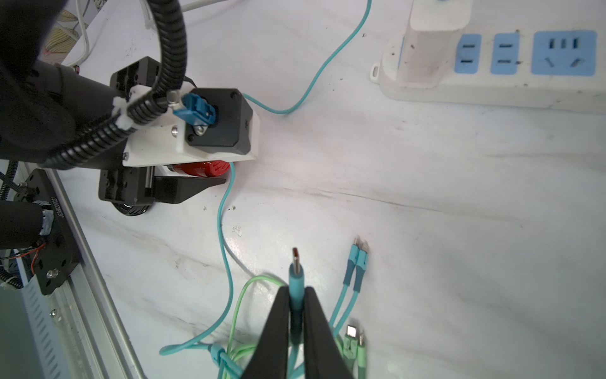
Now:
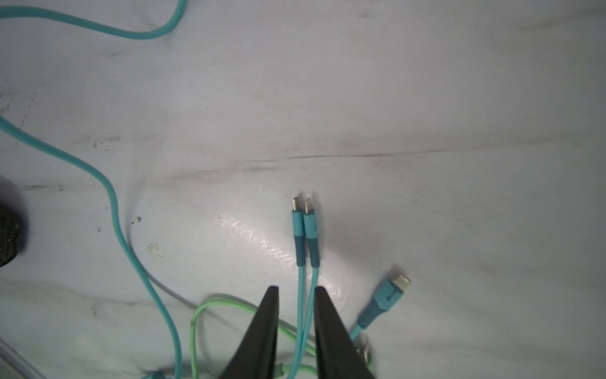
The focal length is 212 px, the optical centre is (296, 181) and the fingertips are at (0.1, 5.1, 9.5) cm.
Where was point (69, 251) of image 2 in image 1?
[179, 218]
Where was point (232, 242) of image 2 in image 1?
[291, 238]
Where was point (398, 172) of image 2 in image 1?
[407, 217]
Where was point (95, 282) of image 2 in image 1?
[187, 243]
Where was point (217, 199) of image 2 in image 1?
[288, 207]
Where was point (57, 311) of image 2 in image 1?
[151, 258]
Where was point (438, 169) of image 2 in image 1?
[434, 221]
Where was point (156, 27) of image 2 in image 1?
[283, 109]
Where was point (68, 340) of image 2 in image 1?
[148, 283]
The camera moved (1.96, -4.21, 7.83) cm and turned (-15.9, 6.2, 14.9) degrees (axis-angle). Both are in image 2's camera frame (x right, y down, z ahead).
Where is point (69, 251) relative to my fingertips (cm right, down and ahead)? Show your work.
Match in image 1: (179, 218)
Lens distortion: small
With the camera's turn undone = (179, 218) rotated by (15.9, -6.2, -14.9) degrees = (158, 193)
Parallax in x = 158 - 69 = 89 px
Pixels from centre = 158 - 296 = -138 px
Depth = (focal length × move right - pixels from centre × move ahead) / parallax = (212 × 1.96 - (-138) × 7.83) / 89 = (415.52 - (-1080.54)) / 89 = 1496.06 / 89 = 16.8 cm
Right of the camera ≈ -17.9 cm
Down from the camera ≈ 5.2 cm
From the fingertips = (right, down, depth) - fingertips = (-17.9, 5.2, 16.8) - (0.1, 5.1, 9.5) = (-18.0, 0.1, 7.3) cm
Would closing now pinch that exact spot? no
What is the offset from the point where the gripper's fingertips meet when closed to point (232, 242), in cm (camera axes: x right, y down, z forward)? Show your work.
Match in image 1: (291, 238)
Lens distortion: small
With the camera's turn undone = (291, 238) rotated by (15.9, -6.2, -14.9) degrees = (276, 181)
Parallax in y = 181 - 242 = -61 px
Pixels from centre = 181 - 181 = 0 px
Depth = (focal length × move down - pixels from centre × move ahead) / parallax = (212 × (-4.21) - 0 × 7.83) / (-61) = (-892.52 - 0) / (-61) = -892.52 / (-61) = 14.6 cm
Right of the camera ≈ -4.4 cm
Down from the camera ≈ 3.9 cm
From the fingertips = (right, down, depth) - fingertips = (-4.4, 3.9, 14.6) - (0.1, 5.1, 9.5) = (-4.5, -1.2, 5.1) cm
Would closing now pinch that exact spot? no
